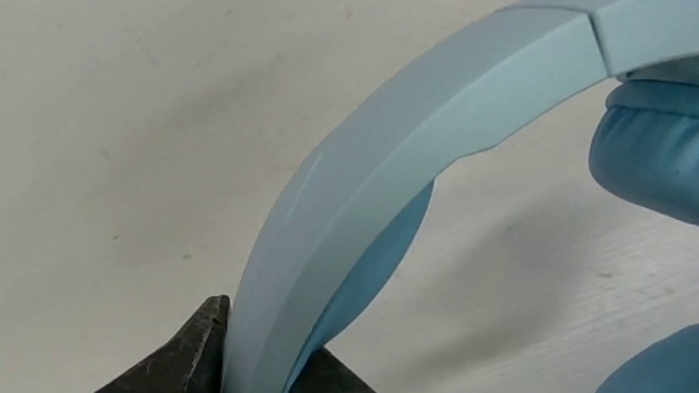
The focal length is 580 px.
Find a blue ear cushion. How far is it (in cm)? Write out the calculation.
Position in the image: (673, 148)
Edge pixels: (669, 215), (692, 85)
Size in pixels = sqrt((692 - 669)**2 + (215 - 85)**2) = 132 px
True size ~ 2.3 cm
Depth = focal length * true size / size in pixels = 580 * 2.3 / 132 = 10.1 cm
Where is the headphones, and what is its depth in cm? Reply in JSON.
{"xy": [663, 27], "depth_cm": 7.6}
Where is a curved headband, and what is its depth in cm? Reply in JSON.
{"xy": [337, 232], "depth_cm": 8.2}
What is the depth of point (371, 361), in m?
0.338
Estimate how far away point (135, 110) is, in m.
0.349
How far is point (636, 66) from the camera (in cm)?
7.7
